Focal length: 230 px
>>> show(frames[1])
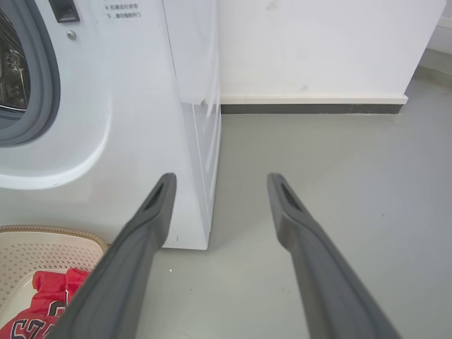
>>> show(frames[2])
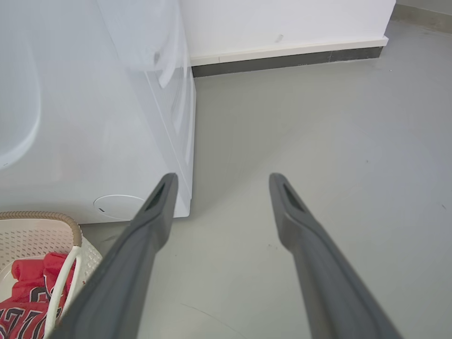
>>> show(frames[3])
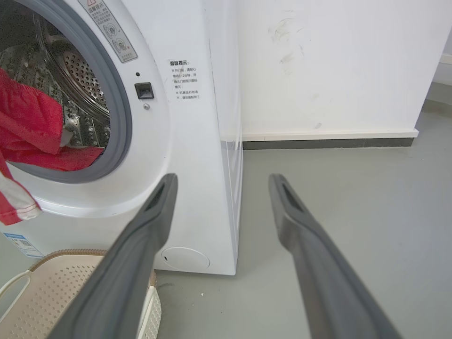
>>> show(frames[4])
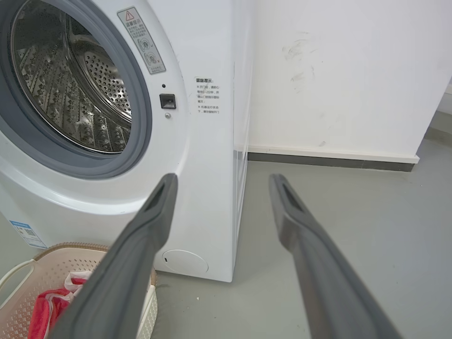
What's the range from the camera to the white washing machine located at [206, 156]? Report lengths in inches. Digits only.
14.1

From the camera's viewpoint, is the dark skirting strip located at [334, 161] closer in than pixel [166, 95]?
no

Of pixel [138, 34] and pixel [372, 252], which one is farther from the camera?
pixel [372, 252]

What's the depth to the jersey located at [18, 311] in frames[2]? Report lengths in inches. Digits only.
13.2

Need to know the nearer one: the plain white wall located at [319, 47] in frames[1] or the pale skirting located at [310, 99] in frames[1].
plain white wall

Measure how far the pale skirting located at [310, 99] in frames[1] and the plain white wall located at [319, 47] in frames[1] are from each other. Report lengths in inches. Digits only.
7.0

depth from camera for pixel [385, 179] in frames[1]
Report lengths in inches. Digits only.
26.4

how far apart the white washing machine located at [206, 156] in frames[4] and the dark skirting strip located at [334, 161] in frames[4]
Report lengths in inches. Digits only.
31.6

